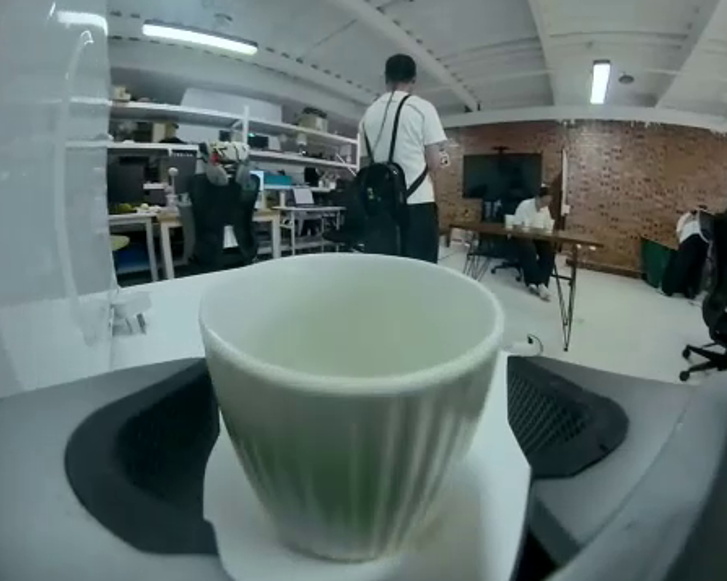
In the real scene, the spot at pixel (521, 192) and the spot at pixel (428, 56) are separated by 8 ft, point to point.
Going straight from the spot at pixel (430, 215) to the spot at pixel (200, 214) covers 5 ft.
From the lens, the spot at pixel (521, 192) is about 10 ft away.
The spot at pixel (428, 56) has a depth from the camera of 8 ft.
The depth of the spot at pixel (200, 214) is 5 ft.
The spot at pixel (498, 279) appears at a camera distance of 10 ft.
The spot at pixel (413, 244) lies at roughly 4 ft from the camera.
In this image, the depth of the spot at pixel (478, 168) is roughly 12 ft.
